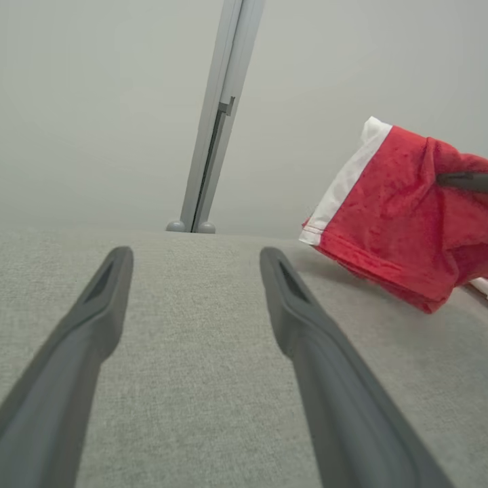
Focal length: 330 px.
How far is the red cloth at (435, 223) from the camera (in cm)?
29.9
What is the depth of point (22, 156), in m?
0.577
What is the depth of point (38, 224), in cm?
64.0
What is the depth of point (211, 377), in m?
0.211
